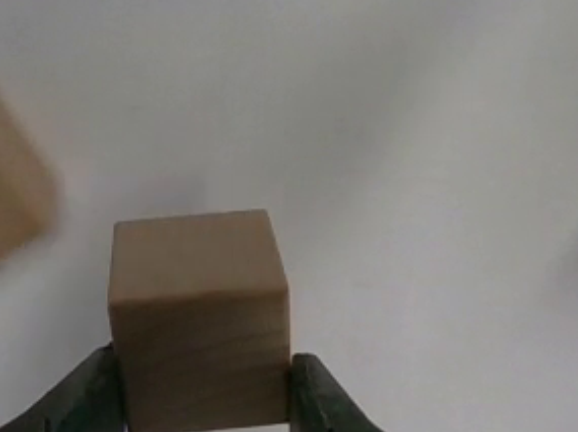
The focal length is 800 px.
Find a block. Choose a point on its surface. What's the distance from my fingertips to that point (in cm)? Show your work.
Where the fingertips would meet: at (206, 369), depth: about 14.9 cm
Block: at (199, 303), depth: about 13.3 cm
Forward = object depth - fingertip depth = 13.3 - 14.9 = -1.6 cm
Right of the fingertips: about -0.1 cm
Down from the fingertips: about -1.3 cm
Total distance = sqrt(forward^2 + right^2 + down^2) = sqrt((-1.6)^2 + (-0.1)^2 + (-1.3)^2) = 2.1 cm
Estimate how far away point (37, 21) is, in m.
0.17
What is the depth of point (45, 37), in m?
0.17
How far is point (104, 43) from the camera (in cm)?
17.4
